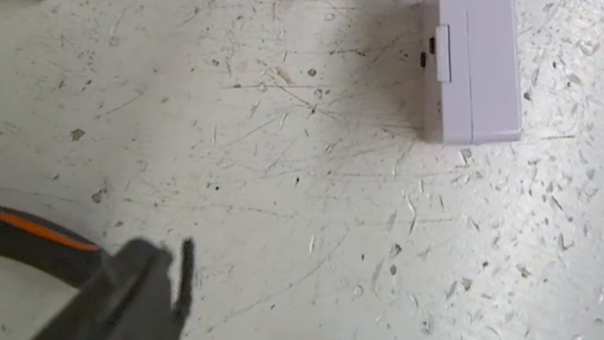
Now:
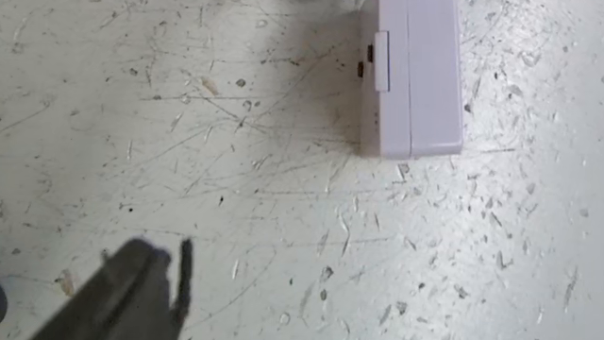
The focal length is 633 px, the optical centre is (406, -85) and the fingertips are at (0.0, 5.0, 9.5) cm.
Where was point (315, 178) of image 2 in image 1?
[383, 162]
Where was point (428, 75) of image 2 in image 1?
[487, 66]
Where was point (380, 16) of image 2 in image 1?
[441, 10]
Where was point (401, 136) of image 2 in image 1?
[462, 124]
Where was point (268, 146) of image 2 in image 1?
[338, 131]
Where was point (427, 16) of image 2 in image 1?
[486, 10]
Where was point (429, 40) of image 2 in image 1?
[488, 32]
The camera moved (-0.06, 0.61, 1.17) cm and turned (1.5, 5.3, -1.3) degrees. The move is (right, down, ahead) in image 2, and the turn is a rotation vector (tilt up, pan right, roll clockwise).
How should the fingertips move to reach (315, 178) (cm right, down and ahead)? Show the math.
Match in image 1: (383, 162)
Lens distortion: small
With the camera's turn undone = (383, 162) rotated by (-1.5, -5.3, 1.3) degrees = (318, 182)
Disparity in y = 182 − 178 = 4 px, too small to triangulate
Depth ≈ 25.4 cm
Right of the camera ≈ -3.7 cm
Down from the camera ≈ 9.9 cm
From the fingertips = (right, down, depth) − fingertips = (-3.7, 9.9, 25.4) − (0.0, 5.0, 9.5) = (-3.7, 4.9, 15.9) cm
Between the fingers? no
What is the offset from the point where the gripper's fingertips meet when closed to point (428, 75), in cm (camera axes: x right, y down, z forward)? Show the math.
Match in image 1: (487, 66)
Lens distortion: small
With the camera's turn undone = (487, 66) rotated by (-1.5, -5.3, 1.3) degrees = (425, 84)
Disparity in y = 84 − 75 = 9 px, too small to triangulate
Depth ≈ 22.1 cm
Right of the camera ≈ 0.8 cm
Down from the camera ≈ 5.2 cm
From the fingertips = (right, down, depth) − fingertips = (0.8, 5.2, 22.1) − (0.0, 5.0, 9.5) = (0.8, 0.2, 12.6) cm
Between the fingers? no
